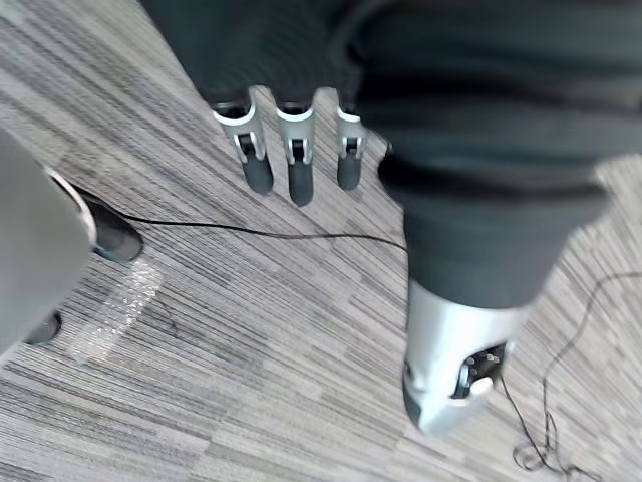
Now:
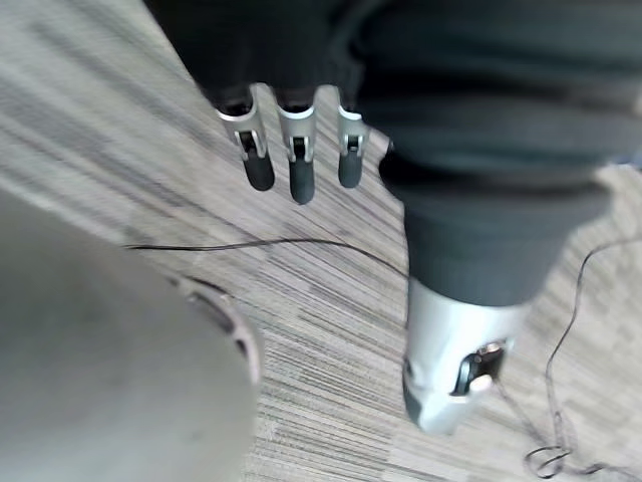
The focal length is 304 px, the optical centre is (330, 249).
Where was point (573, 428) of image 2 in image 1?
[556, 431]
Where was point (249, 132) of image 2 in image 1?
on the gripper
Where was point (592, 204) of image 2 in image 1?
on the gripper
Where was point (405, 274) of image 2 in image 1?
hidden
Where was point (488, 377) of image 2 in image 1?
on the gripper
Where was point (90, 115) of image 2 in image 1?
[208, 109]
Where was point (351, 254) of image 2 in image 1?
[397, 252]
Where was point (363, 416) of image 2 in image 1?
[388, 392]
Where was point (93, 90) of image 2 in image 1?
hidden
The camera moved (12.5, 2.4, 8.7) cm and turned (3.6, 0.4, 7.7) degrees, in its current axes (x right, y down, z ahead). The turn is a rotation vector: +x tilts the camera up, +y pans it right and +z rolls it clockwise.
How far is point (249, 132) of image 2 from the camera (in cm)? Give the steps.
In image 1: it moves with the camera, so can't triangulate
Estimated depth ≈ 15.3 cm
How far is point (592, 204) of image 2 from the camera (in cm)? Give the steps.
In image 1: it moves with the camera, so can't triangulate
Estimated depth ≈ 5.3 cm
